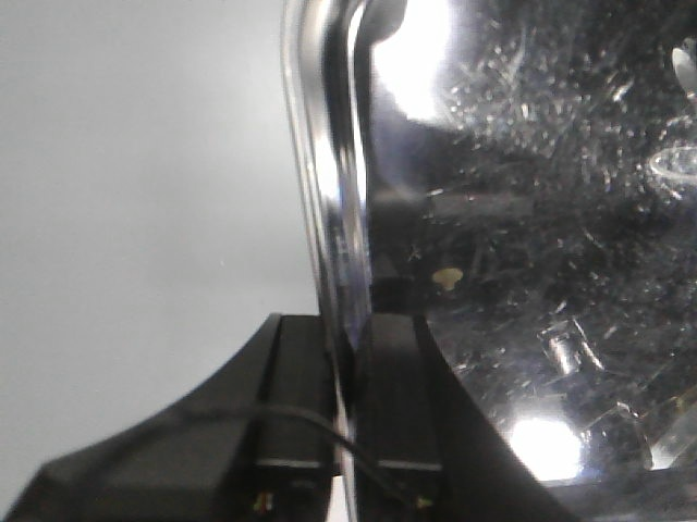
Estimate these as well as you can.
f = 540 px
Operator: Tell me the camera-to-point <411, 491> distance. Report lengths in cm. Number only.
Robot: 7.3
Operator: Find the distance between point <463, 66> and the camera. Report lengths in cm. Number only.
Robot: 14.6
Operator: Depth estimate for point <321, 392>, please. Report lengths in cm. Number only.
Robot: 9.4
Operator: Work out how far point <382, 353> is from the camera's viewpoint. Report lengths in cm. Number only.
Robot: 10.2
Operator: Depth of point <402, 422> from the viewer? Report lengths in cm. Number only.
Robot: 8.2
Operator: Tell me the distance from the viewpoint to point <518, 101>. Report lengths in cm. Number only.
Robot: 15.2
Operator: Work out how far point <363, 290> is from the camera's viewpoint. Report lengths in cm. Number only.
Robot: 14.6
